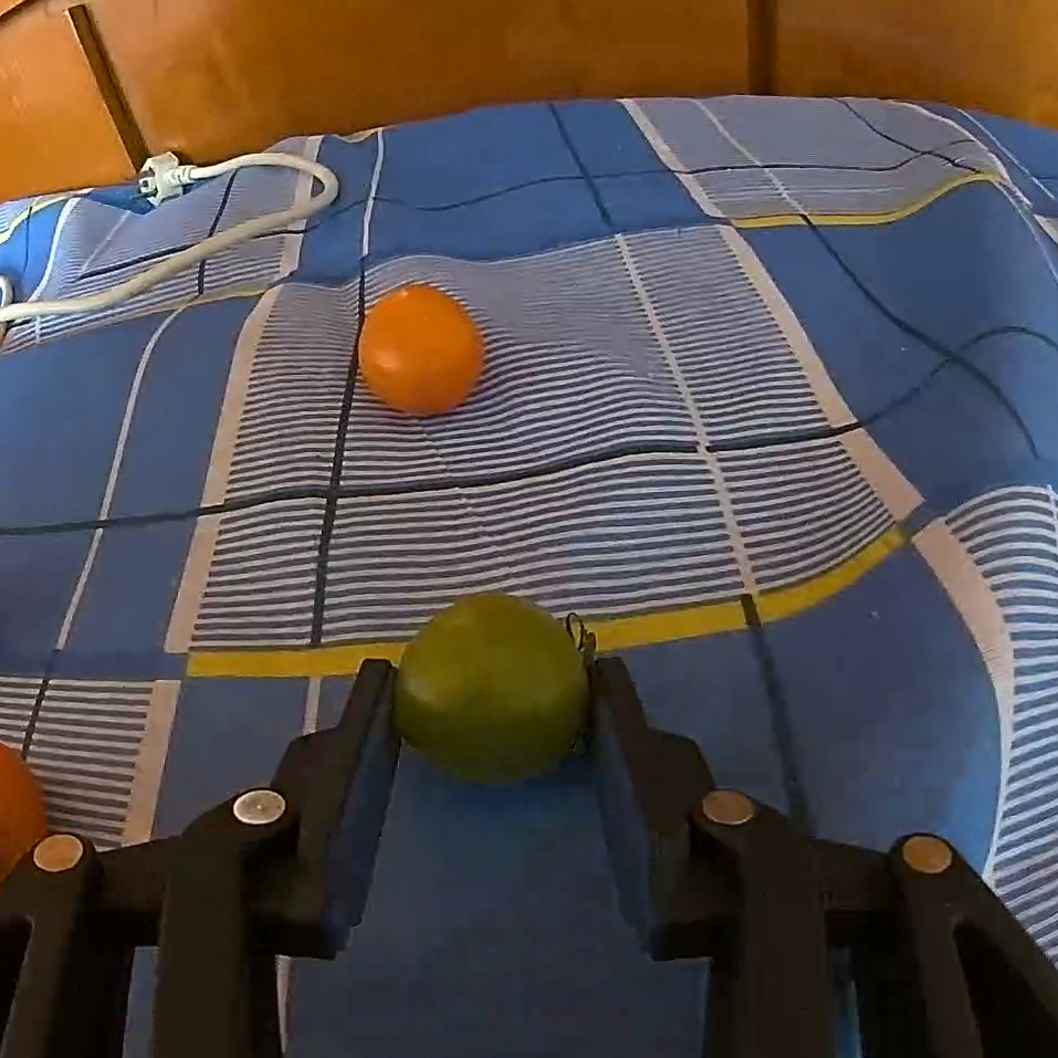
> What width must the gripper clear to close on the green fruit at 490,684?
About 3 cm
> How far is the green fruit at 490,684 away from the small orange fruit at 422,351?
About 10 cm
